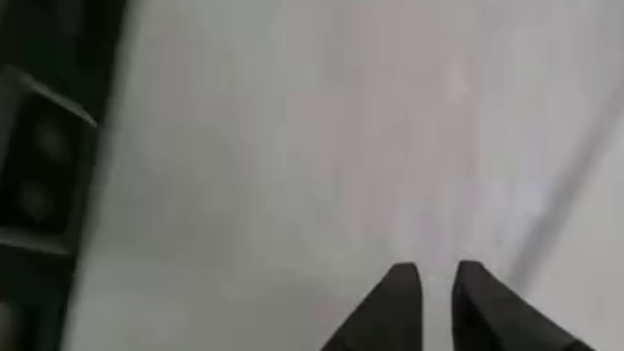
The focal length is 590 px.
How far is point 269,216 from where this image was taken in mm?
200

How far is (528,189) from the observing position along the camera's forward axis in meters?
0.19

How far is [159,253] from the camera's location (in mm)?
201

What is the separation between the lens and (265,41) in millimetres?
214

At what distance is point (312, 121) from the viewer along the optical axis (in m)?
0.21

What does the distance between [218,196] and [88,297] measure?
0.173 feet

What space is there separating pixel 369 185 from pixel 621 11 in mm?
112

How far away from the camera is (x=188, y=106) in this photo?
8.29 inches

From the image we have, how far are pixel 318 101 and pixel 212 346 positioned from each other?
0.09m

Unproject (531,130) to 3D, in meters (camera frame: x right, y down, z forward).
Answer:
(0.077, -0.016, 0.199)

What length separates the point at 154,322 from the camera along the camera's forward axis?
0.20 meters

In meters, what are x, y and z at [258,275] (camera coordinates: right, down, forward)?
(-0.017, 0.033, 0.196)

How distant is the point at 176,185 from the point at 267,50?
5.7 cm

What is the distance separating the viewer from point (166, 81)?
213mm

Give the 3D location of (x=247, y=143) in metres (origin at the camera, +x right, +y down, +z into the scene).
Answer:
(-0.022, -0.011, 0.206)

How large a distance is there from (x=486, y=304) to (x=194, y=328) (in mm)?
129

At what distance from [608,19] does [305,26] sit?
11.0cm

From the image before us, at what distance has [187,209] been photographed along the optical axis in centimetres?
20.3
